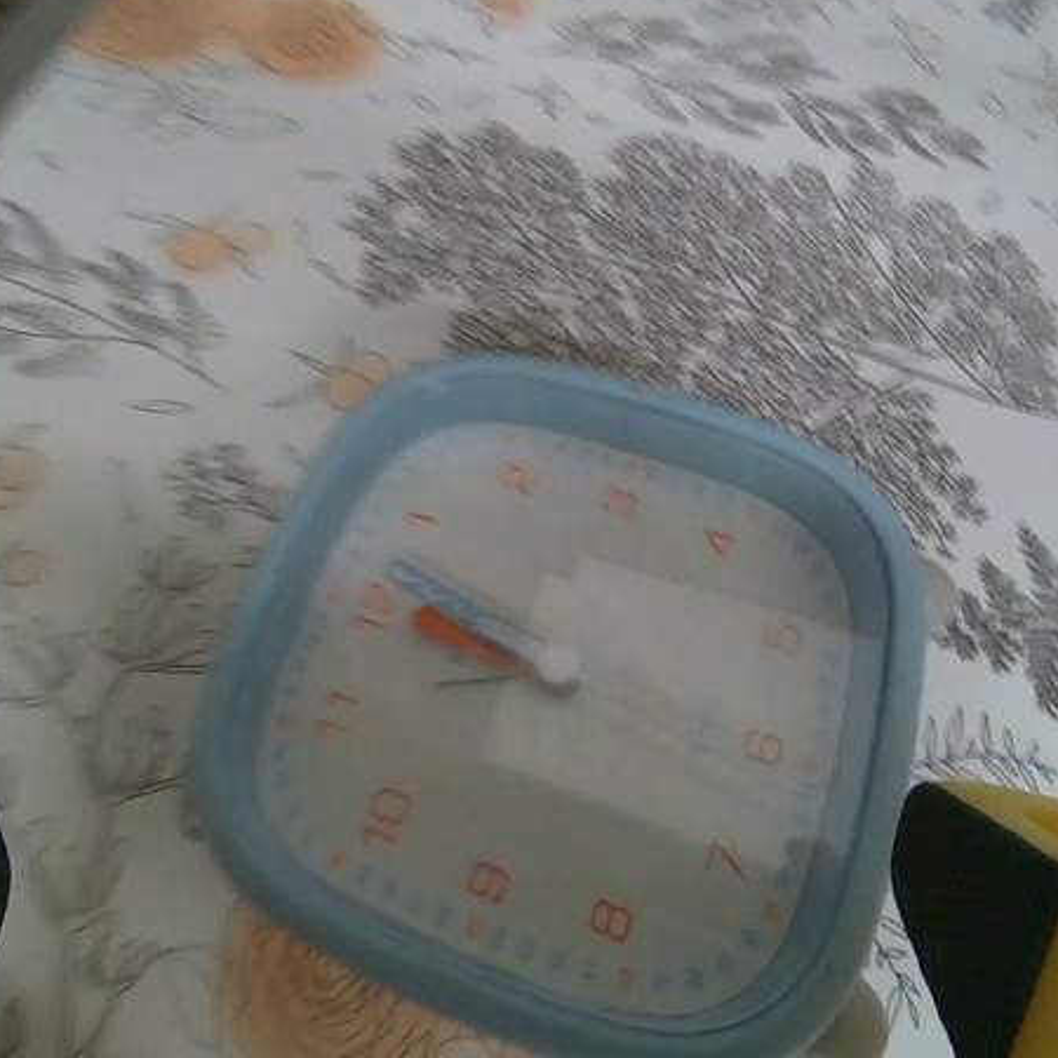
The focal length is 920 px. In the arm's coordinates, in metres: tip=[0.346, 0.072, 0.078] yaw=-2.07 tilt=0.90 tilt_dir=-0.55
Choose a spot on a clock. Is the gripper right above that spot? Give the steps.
Clock: at (574, 708)
Spot straight below the gripper: (431, 853)
Offset right in the image ≈ 0.019 m
Offset up in the image ≈ 0.019 m
Image right, in the arm's axes = (cos(yaw), sin(yaw)) = (cos(-2.07), sin(-2.07)) = (-0.479, -0.878)
Image up, in the arm's axes = (-sin(yaw), cos(yaw)) = (0.878, -0.479)
Move = offset right · image right + offset up · image up = 0.019 · (-0.479, -0.878) + 0.019 · (0.878, -0.479) = (0.008, -0.026) m
Target = tip + move = (0.346, 0.072) + (0.008, -0.026) = (0.354, 0.046) m
Length of the move = √(0.008² + (-0.026)²) = 0.027 m
Lined up (within 0.02 m)? 0.027 ≥ 0.02, so no
